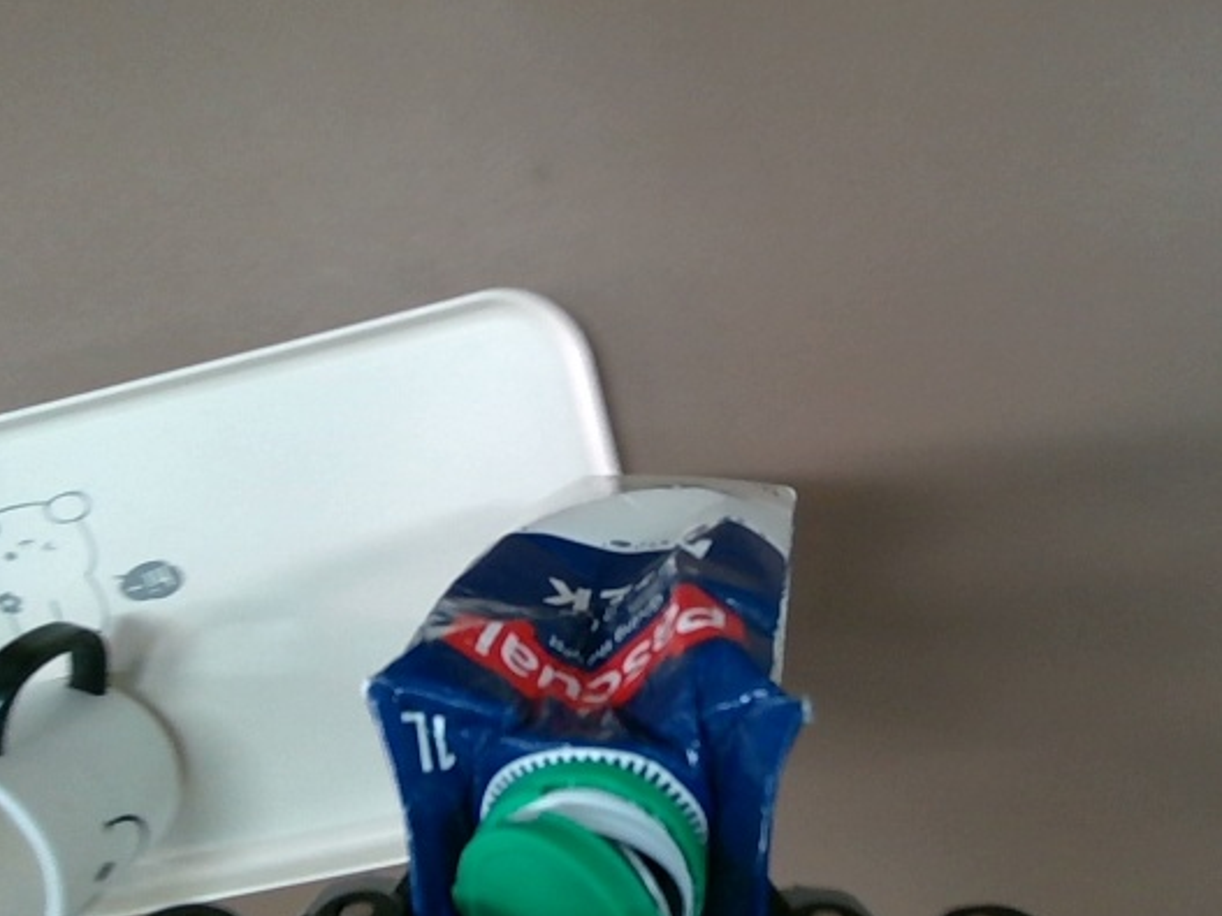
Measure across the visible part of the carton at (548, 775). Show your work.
Physical span ≈ 4.6 cm
Edges: (395, 775), (780, 775)
Apparent span = 780 − 395 = 385 px
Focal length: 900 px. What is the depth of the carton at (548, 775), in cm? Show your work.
Distance = focal length × physical span / apparent span = 900 × 4.6 / 385 = 10.8 cm
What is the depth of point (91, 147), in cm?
34.4
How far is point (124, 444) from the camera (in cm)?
36.4
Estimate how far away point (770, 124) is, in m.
0.333
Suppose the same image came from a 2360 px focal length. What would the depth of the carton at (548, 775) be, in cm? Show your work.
Distance = focal length × physical span / apparent span = 2360 × 4.6 / 385 = 28.2 cm
